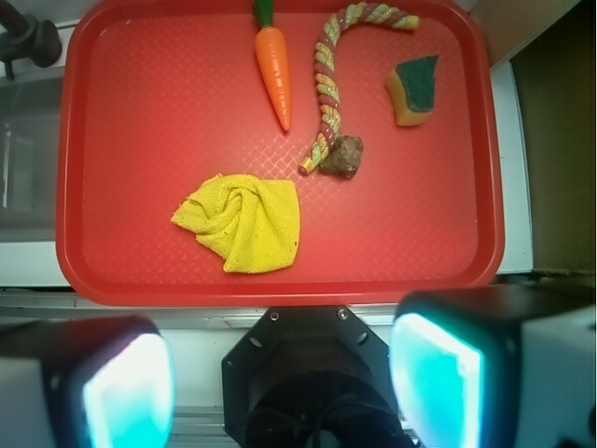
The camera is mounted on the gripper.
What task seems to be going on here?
The gripper seems to be positioned to pick up or sort the small objects on the tray.
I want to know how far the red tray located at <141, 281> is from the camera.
Roughly 278 mm
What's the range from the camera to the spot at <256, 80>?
Roughly 291 mm
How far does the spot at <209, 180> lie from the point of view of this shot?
Roughly 278 mm
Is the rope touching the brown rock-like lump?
Yes, the rope's lower part rests against the brown lump.
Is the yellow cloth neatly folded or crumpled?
The yellow cloth is crumpled.
